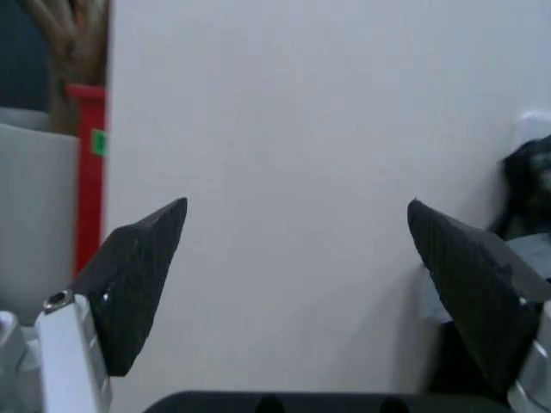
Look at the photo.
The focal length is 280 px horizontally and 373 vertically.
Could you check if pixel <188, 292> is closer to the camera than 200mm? no
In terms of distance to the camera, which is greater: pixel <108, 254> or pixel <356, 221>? That's pixel <356, 221>.
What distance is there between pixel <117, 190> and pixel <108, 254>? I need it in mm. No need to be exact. Straight line: 408mm.
